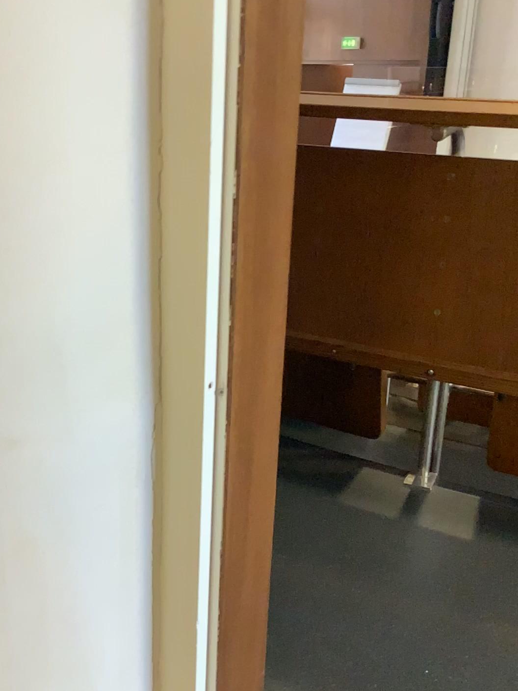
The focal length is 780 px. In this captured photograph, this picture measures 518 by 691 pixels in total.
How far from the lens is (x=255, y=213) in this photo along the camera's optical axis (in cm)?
72

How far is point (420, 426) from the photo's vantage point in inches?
71.4

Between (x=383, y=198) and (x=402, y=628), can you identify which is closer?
(x=402, y=628)

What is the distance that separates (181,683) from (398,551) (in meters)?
0.68

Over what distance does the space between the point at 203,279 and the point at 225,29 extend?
20 centimetres

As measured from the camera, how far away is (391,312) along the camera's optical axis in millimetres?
1624

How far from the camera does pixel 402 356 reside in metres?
1.63

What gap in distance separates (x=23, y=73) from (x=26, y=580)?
0.43m

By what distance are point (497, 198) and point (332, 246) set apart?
1.16 ft

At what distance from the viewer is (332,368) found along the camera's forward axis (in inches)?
74.2

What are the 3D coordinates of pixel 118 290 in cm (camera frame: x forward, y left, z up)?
(68, 12, 5)

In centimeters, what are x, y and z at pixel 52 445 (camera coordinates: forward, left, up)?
(68, 18, -9)

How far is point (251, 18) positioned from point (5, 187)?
0.25m

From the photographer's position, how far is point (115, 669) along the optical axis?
2.61ft

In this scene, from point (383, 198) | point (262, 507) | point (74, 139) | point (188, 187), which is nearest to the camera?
point (74, 139)

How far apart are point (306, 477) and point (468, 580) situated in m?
0.44

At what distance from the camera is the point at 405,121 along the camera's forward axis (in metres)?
1.41

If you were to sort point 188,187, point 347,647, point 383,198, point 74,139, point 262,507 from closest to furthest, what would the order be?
point 74,139 → point 188,187 → point 262,507 → point 347,647 → point 383,198

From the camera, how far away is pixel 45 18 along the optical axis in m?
0.58

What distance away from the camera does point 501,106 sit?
1.34 meters

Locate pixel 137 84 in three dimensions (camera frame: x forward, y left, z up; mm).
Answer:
(640, 99, 213)

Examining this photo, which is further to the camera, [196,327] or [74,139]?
[196,327]

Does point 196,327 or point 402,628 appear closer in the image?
point 196,327
